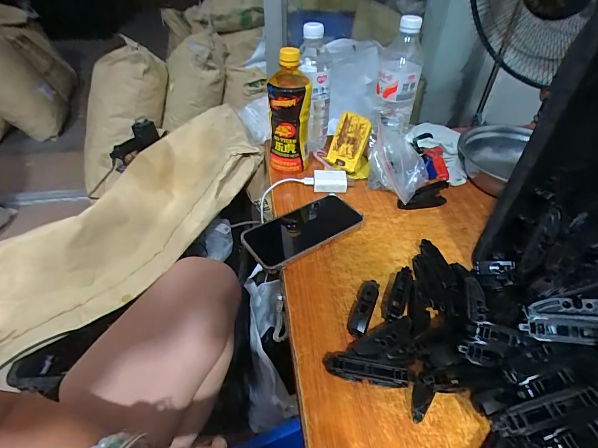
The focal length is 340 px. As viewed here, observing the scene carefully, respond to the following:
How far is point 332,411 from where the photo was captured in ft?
1.021

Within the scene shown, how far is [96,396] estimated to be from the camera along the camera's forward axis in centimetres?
33.4

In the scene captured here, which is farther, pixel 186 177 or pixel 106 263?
pixel 186 177

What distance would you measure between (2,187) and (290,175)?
74.33 inches

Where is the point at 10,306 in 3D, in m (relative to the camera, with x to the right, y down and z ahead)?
(-0.583, 0.168, 0.687)

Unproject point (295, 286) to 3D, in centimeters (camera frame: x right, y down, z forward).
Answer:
(-0.4, 7.6, 41.2)

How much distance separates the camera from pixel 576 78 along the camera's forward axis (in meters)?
0.280

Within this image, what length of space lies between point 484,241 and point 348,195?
0.218 metres

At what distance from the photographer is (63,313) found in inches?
27.35

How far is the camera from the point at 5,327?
0.676 metres

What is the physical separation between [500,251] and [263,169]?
0.502 meters

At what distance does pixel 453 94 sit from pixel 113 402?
180.2 cm

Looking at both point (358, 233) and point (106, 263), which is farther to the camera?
point (106, 263)

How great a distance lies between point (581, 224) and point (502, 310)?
112mm

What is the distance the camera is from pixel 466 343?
301 mm

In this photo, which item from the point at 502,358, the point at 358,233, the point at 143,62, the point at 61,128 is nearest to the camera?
the point at 502,358

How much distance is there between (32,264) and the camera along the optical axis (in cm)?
68.9

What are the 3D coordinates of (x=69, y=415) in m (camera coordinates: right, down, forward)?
(-0.188, 0.157, 0.278)

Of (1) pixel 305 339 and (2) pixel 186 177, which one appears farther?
(2) pixel 186 177

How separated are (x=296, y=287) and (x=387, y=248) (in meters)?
0.142

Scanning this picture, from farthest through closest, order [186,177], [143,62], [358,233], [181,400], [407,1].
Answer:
1. [407,1]
2. [143,62]
3. [186,177]
4. [358,233]
5. [181,400]

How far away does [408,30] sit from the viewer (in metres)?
0.517

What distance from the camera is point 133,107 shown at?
125.0 cm
